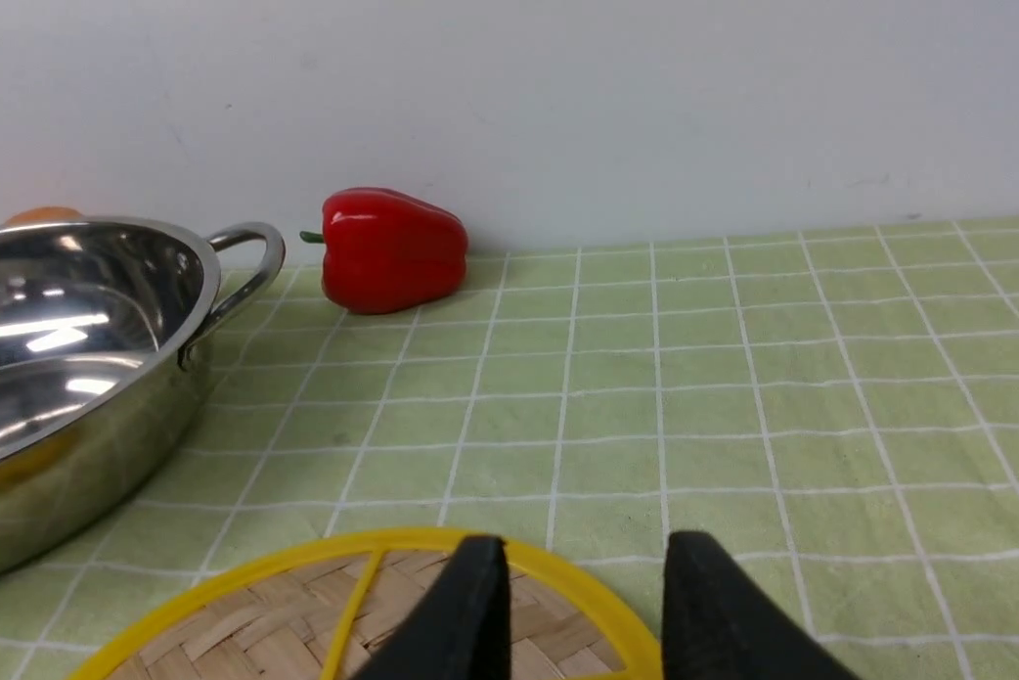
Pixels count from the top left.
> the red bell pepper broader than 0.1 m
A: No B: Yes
A
